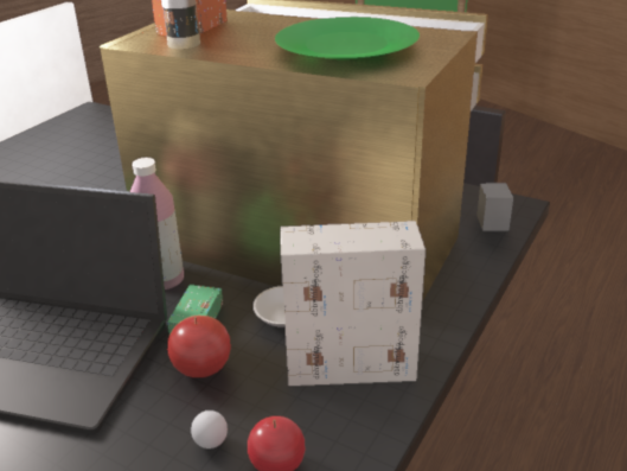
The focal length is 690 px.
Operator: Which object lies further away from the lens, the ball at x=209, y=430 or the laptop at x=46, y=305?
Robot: the laptop
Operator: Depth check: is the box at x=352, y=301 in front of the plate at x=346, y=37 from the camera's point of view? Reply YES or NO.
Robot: YES
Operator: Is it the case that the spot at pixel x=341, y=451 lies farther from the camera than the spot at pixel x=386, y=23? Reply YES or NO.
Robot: NO
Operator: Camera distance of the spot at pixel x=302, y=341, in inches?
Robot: 32.1 inches
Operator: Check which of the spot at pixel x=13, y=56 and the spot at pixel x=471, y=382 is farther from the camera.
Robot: the spot at pixel x=471, y=382
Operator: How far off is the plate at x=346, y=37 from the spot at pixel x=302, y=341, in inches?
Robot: 16.3 inches
